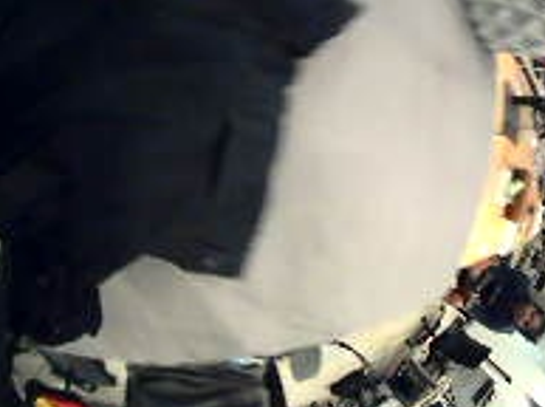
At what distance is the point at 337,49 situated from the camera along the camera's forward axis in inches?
8.56

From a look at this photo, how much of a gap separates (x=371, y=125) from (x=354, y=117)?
2.8cm

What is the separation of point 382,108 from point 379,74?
0.147 ft

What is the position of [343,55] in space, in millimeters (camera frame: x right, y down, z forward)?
(83, -175, 221)

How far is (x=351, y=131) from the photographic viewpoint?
0.250 m

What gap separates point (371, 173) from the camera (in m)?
0.273

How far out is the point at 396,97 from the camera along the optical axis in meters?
0.253

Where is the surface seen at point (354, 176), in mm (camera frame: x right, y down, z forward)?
(104, -35, 268)

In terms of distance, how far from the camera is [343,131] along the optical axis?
247 millimetres

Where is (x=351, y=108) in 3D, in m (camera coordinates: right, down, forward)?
(0.095, -0.114, 0.242)

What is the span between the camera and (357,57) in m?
0.226

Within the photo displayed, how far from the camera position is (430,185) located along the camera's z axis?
1.022 feet

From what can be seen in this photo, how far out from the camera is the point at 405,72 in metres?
0.246

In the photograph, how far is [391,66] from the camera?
0.785ft

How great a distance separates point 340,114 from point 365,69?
72 mm
